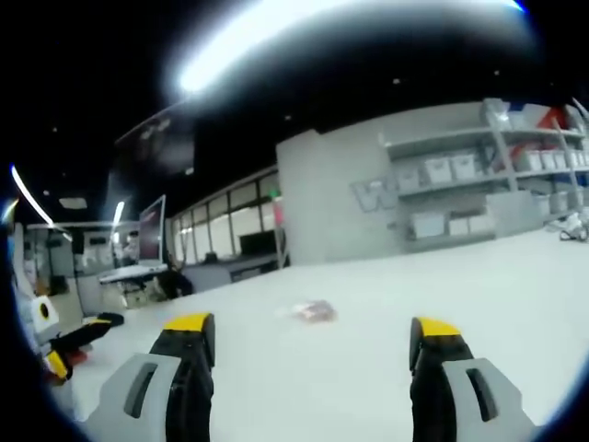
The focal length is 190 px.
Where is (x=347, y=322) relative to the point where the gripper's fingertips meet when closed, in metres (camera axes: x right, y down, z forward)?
(0.061, 0.118, 0.198)

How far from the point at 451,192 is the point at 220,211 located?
15.300 ft

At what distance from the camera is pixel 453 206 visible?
2.031 metres

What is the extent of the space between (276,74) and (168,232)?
5498 millimetres

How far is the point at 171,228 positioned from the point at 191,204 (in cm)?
122.0

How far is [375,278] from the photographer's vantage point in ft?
2.056

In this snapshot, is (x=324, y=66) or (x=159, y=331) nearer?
(x=159, y=331)

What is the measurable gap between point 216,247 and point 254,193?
1.697 meters

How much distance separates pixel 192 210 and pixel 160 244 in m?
5.224

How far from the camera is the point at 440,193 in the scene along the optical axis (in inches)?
83.03

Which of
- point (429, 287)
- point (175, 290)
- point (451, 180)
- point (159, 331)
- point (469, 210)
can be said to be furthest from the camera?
point (175, 290)

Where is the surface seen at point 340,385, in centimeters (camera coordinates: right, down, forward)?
(3.5, 17.1, 16.0)

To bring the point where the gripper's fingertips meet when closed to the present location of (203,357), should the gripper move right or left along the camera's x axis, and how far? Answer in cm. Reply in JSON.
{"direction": "left", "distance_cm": 6.0}

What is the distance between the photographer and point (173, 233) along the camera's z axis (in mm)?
4997

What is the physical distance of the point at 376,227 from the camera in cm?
254.5

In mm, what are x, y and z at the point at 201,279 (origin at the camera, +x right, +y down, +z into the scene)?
(-1490, 702, 2347)

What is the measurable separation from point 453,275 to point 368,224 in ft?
7.268

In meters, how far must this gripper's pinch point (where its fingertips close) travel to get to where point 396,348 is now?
0.170

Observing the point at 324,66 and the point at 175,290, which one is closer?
the point at 324,66

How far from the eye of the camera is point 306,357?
0.229 m

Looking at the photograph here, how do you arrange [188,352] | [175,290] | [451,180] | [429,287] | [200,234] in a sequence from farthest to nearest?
[200,234] > [175,290] > [451,180] > [429,287] > [188,352]

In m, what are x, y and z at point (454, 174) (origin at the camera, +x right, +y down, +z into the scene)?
(1.559, -0.582, 1.596)

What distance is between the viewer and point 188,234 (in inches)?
193.18

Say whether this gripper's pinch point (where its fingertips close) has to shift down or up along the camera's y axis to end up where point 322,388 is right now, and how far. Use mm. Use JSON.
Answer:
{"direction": "down", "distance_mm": 119}

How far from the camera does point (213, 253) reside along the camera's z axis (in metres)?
2.569

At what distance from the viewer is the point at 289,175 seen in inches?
116.82

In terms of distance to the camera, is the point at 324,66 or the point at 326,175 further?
the point at 326,175
